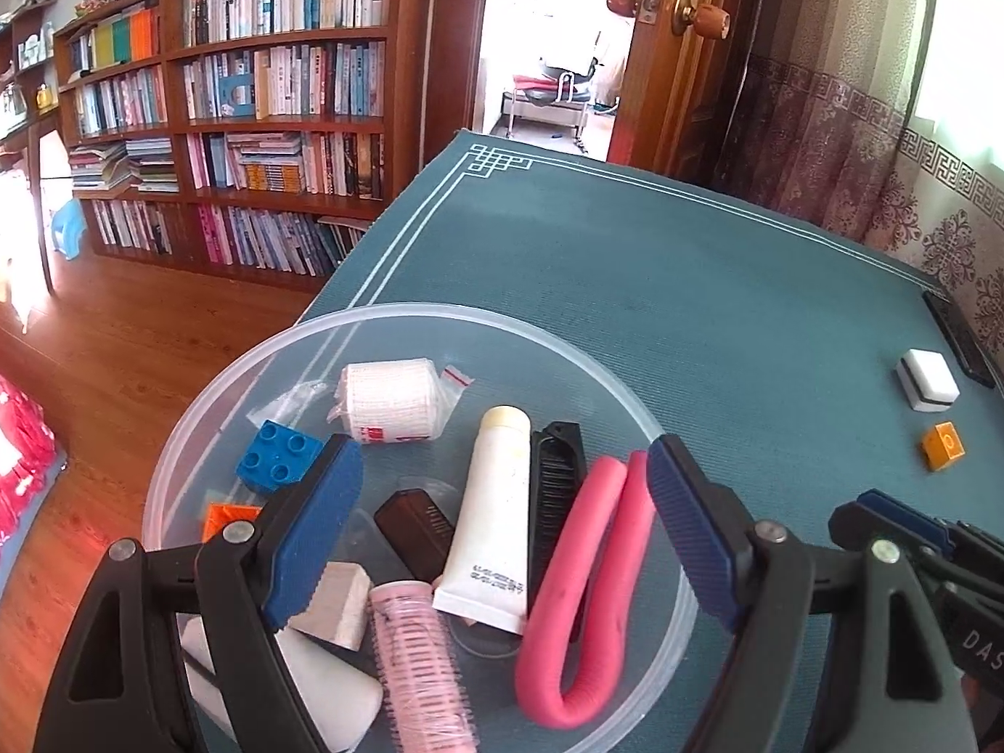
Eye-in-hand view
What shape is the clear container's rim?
Round, like a circle

For a 16 millimetres opening, is the gauze roll at (x=393, y=400) narrow enough? Return a boolean.
false

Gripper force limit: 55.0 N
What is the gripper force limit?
The gripper force limit is 55.0 N.

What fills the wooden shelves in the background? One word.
Books

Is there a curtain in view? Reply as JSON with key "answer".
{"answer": "yes"}

